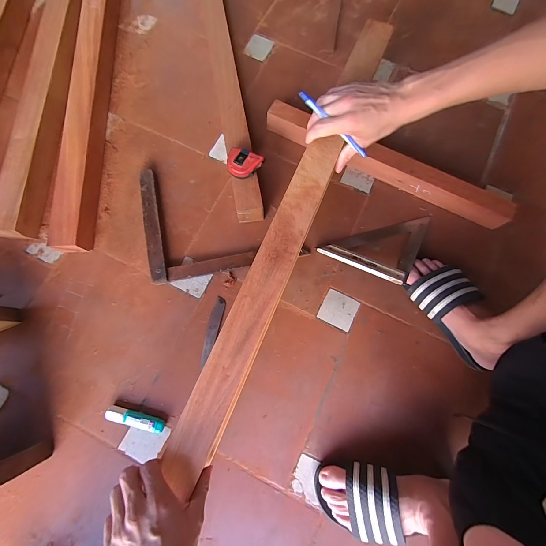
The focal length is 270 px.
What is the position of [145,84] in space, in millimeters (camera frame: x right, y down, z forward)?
(-313, -465, 668)

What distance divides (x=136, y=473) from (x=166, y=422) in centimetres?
17.6

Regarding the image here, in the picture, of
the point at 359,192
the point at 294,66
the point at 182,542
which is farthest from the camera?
the point at 294,66

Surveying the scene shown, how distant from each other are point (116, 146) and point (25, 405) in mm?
565

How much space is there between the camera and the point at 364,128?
1.321ft

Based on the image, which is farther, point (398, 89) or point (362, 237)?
point (362, 237)

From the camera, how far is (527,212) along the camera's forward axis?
624mm

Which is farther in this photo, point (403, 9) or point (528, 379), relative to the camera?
point (403, 9)

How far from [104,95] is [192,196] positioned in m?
0.317

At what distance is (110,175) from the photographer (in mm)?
612

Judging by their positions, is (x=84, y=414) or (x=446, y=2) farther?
(x=446, y=2)

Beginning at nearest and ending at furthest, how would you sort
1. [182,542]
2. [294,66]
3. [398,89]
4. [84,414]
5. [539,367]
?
[182,542] → [539,367] → [398,89] → [84,414] → [294,66]

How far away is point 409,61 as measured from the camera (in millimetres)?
750

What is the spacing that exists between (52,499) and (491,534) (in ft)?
2.112

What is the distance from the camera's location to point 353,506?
43.7cm

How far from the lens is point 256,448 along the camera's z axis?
49.4 cm

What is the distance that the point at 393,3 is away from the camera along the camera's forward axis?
0.781 meters

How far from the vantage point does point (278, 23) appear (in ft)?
2.380

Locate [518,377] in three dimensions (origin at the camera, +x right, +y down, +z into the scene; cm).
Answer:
(32.6, 13.9, 35.9)

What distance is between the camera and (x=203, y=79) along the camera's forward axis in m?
0.659

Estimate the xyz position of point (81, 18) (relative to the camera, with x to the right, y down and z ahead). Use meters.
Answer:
(-0.451, -0.598, 0.638)

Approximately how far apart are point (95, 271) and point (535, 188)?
988mm

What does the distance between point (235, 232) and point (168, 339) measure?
26.1 cm
